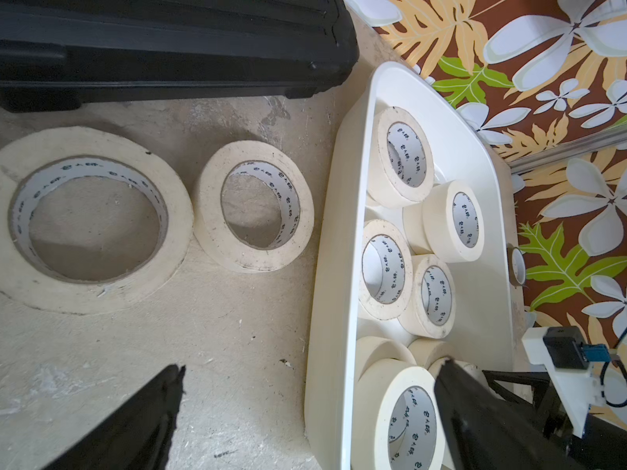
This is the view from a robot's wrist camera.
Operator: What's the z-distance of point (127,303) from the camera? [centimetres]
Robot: ~17.7 cm
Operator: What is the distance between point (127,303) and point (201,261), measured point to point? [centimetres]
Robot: ~7.0 cm
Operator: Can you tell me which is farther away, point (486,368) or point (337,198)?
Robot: point (486,368)
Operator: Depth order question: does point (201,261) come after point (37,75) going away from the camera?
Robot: yes
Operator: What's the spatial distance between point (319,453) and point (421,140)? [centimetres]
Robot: ~35.1 cm
